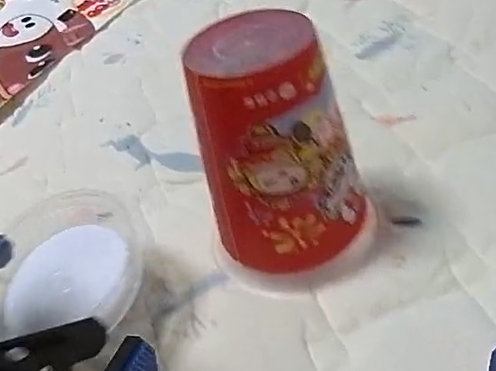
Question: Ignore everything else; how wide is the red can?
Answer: 6.1 centimetres

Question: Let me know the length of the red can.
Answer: 11.9 centimetres

